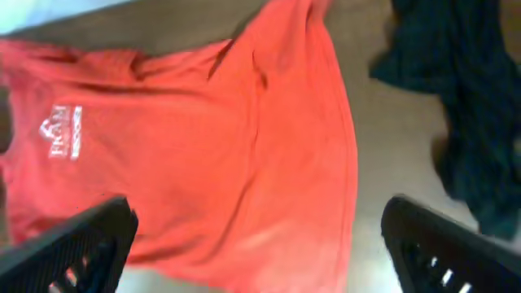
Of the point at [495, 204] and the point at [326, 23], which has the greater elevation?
point at [495, 204]

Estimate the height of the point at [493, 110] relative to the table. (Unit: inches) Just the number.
1.5

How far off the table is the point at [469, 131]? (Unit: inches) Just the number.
1.2

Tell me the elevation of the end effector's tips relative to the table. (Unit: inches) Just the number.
12.9

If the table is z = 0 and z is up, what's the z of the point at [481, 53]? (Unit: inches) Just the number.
1.2

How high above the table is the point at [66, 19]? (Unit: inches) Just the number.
0.0

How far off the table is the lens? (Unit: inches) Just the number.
16.6

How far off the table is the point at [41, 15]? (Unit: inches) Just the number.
0.7

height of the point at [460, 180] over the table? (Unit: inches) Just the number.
1.2

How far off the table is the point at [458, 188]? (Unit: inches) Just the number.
0.9

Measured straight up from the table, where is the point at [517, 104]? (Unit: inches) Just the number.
1.6

